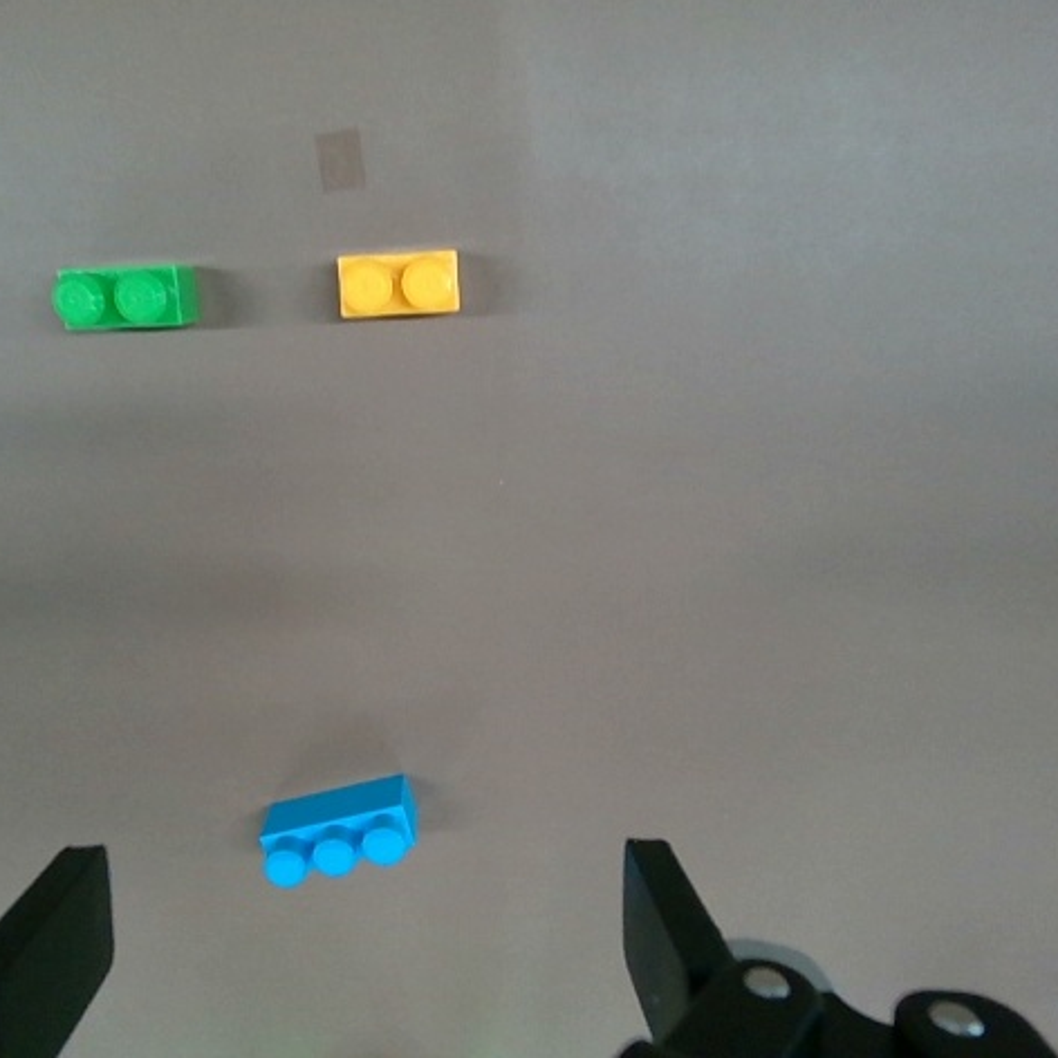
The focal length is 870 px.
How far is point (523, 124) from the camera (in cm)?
46.7
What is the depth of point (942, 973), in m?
0.63
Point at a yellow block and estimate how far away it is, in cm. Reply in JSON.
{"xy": [397, 283], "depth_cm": 45.5}
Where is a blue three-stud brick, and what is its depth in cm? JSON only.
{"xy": [339, 828], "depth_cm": 55.1}
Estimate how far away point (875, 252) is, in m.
0.48
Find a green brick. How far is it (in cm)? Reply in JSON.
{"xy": [131, 297], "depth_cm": 44.4}
